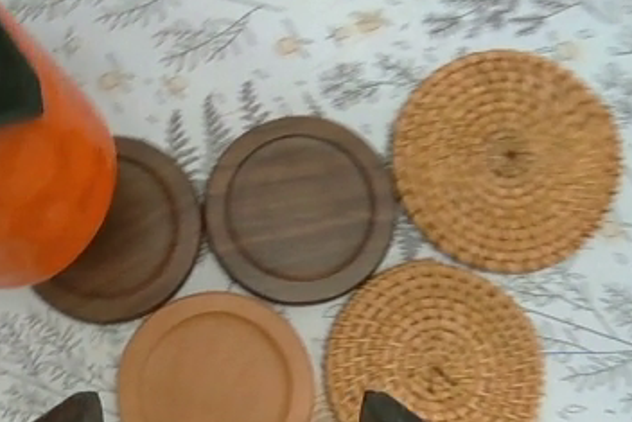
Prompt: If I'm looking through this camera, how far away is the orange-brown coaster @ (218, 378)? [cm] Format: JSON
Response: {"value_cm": 32.2}

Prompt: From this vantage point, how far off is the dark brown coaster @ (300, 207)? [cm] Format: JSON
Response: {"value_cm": 32.9}

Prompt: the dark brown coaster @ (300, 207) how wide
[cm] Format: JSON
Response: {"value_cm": 8.8}

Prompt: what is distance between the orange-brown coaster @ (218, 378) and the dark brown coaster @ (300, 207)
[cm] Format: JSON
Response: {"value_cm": 8.8}

